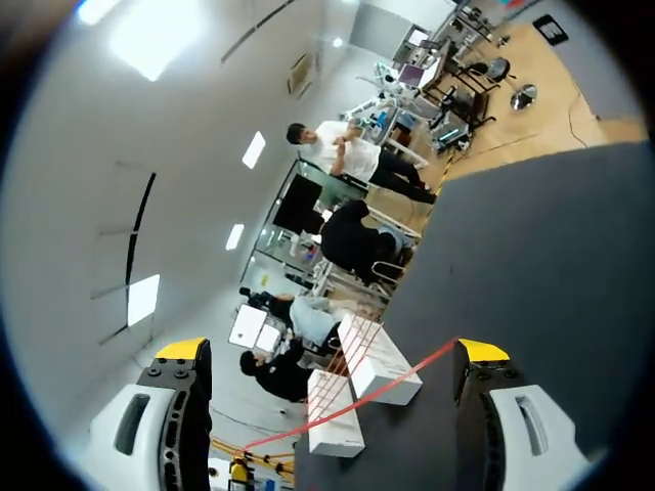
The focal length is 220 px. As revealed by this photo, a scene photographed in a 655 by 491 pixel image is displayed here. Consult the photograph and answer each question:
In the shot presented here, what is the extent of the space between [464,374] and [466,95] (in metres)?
2.892

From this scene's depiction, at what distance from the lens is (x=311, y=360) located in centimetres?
200.2

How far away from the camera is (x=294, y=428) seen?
2149mm

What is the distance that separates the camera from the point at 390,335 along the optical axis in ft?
1.686

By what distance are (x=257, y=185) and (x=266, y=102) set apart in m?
1.975

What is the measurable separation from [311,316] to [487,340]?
148.5 cm

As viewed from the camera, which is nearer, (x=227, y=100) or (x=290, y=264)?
(x=227, y=100)

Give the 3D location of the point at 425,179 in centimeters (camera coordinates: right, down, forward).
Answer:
(123.1, -94.4, 259.9)

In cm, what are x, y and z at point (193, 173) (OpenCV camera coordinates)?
(-166.5, -91.6, 207.4)

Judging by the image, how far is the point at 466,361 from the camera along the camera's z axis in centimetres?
6.9

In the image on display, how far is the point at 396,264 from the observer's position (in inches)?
60.82

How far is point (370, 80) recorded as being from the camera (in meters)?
2.136

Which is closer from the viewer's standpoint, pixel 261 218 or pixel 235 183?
pixel 235 183

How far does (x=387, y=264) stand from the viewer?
4.867 feet

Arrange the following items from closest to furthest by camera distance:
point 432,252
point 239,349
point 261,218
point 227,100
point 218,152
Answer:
point 432,252 < point 227,100 < point 218,152 < point 239,349 < point 261,218

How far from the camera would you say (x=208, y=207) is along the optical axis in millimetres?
2843

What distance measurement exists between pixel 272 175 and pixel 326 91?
7.981 ft

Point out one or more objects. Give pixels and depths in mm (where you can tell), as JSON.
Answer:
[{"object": "strand", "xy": [389, 385]}, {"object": "blocks", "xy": [375, 359], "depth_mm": 356}]
